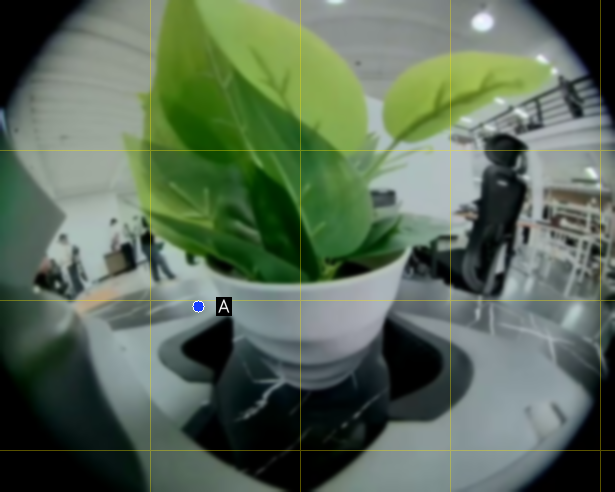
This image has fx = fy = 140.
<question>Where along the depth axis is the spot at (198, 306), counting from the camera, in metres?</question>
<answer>That's 0.170 meters.</answer>
